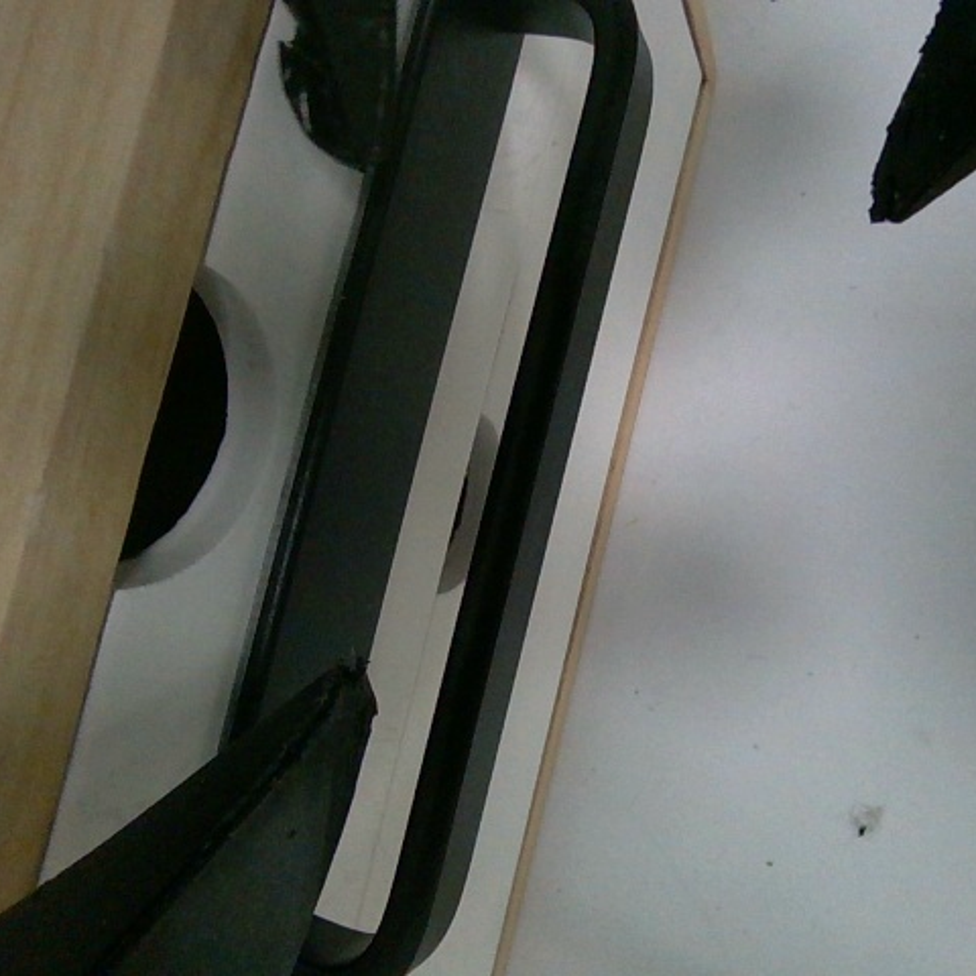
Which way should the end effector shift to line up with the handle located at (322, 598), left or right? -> Left
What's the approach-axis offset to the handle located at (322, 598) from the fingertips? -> 28 mm
